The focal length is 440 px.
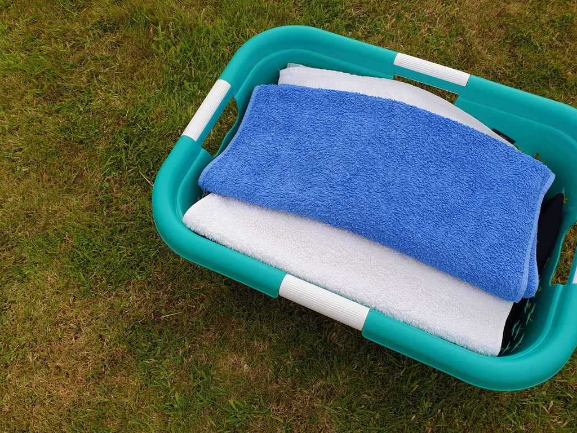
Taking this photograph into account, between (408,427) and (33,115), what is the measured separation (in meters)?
1.52

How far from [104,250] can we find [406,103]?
0.95 meters

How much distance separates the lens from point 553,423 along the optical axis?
1151 millimetres

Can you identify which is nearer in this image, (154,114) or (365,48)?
(365,48)

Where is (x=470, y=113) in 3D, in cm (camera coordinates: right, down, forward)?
(46, -26, 114)

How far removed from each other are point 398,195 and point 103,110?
1.06 meters

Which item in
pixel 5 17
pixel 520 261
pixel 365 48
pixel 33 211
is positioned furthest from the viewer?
pixel 5 17

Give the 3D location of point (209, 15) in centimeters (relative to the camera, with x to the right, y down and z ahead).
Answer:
(-28, -71, 156)

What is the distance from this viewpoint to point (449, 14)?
5.09 feet

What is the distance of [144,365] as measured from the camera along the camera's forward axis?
1203mm

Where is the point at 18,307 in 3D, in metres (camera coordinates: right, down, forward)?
(-0.80, 0.27, 1.27)

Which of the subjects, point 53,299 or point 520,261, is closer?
point 520,261

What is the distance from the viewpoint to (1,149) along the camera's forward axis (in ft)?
4.73

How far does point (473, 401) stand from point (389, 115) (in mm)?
766

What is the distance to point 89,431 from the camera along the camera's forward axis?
1.16 metres

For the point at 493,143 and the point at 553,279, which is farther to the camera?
the point at 553,279

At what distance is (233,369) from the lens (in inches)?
47.3

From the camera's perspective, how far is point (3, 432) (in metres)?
1.16

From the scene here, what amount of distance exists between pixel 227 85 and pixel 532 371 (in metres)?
0.86

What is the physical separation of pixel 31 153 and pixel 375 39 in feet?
4.02

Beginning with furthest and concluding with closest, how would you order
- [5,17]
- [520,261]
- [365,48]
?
[5,17]
[365,48]
[520,261]

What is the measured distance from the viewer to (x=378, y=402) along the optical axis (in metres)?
1.17

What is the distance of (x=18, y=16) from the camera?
1599 millimetres
